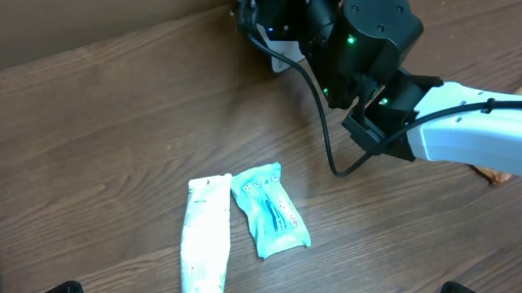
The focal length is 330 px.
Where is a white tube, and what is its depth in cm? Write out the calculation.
Position in the image: (205, 232)
Edge pixels: (180, 255), (227, 256)
Span in pixels = √((227 − 180)² + (256 − 255)²) = 47 px
Physical span ≈ 6.2 cm
Distance = focal length × physical span ÷ span in pixels = 330 × 6.2 ÷ 47 = 43.5 cm
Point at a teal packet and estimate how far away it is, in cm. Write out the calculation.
Position in the image: (278, 229)
Edge pixels: (252, 169), (285, 249)
Span in pixels = √((285 − 252)² + (249 − 169)²) = 87 px
Physical span ≈ 12.4 cm
Distance = focal length × physical span ÷ span in pixels = 330 × 12.4 ÷ 87 = 47.0 cm
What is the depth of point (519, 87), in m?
0.54
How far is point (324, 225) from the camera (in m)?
0.48
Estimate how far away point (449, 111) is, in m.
0.29
